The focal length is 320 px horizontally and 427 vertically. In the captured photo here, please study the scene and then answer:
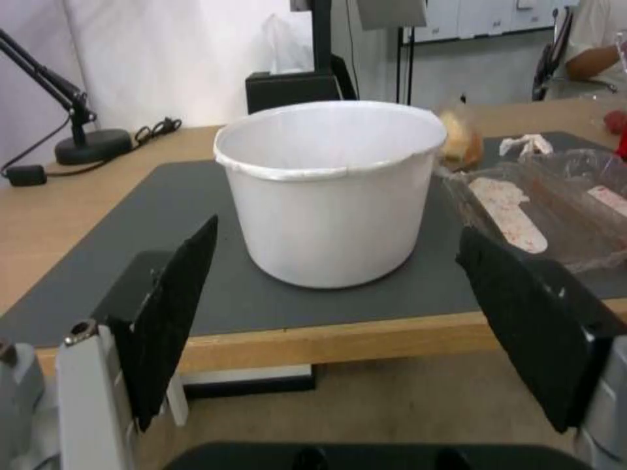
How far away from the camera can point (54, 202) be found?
1.644 ft

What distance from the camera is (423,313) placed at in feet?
0.855

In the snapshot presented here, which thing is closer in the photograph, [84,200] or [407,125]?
[407,125]

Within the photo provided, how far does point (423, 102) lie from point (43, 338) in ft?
10.135

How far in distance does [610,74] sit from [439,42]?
132.3 centimetres

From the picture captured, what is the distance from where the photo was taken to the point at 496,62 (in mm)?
2831

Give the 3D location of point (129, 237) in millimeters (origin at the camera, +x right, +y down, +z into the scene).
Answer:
(-225, 1, 386)

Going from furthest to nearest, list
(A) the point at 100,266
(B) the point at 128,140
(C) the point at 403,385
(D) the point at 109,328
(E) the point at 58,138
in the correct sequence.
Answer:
(C) the point at 403,385, (E) the point at 58,138, (B) the point at 128,140, (A) the point at 100,266, (D) the point at 109,328

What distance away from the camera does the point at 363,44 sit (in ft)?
8.916

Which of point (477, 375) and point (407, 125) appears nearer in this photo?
point (407, 125)

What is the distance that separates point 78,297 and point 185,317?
272 millimetres

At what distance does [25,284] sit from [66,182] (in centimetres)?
29.9

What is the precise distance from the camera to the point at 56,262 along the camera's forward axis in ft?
1.181

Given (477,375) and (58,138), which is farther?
(477,375)

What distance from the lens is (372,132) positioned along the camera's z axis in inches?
15.52

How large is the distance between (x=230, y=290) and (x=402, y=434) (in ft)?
3.092

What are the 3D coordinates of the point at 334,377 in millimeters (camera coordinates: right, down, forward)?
(82, 408, 1219)

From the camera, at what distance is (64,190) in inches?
21.00

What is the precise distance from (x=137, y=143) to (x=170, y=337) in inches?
30.38

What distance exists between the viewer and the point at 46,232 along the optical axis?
419 millimetres

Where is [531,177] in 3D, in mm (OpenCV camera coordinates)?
(286, -58, 410)

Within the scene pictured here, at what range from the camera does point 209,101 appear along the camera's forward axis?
2.715 ft

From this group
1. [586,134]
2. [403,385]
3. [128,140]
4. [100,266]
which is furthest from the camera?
[403,385]
